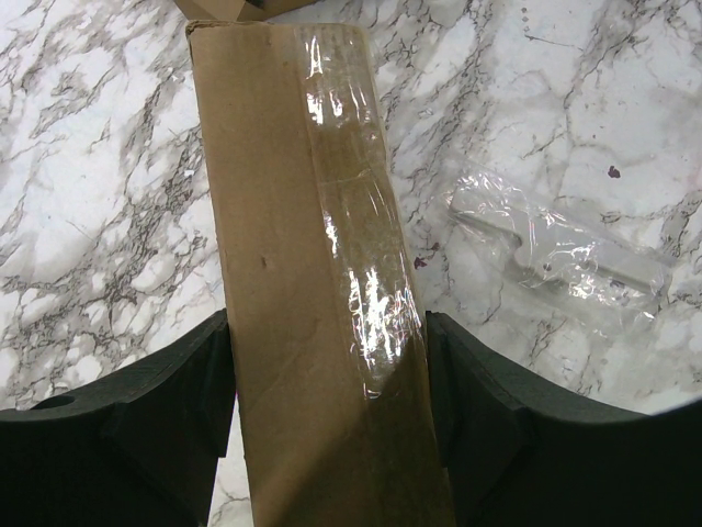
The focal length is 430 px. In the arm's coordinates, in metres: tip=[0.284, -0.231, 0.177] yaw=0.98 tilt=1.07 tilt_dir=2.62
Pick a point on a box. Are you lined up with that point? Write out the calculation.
Box: at (323, 312)
Where the gripper would land if lowered straight down: (335, 323)
Offset right in the picture ≈ -0.002 m
Offset up in the picture ≈ 0.002 m
Picture right, in the arm's axes = (cos(yaw), sin(yaw)) = (cos(0.98), sin(0.98)) = (0.557, 0.830)
Picture up, in the arm's axes = (-sin(yaw), cos(yaw)) = (-0.830, 0.557)
Move = offset right * picture right + offset up * picture up = -0.002 * (0.557, 0.830) + 0.002 * (-0.830, 0.557) = (-0.003, -0.001) m
Goal = tip + move = (0.284, -0.231) + (-0.003, -0.001) = (0.281, -0.232) m
Length of the move = sqrt((-0.003)^2 + (-0.001)^2) = 0.003 m
Lined up (within 0.02 m)? 0.003 < 0.02, so yes
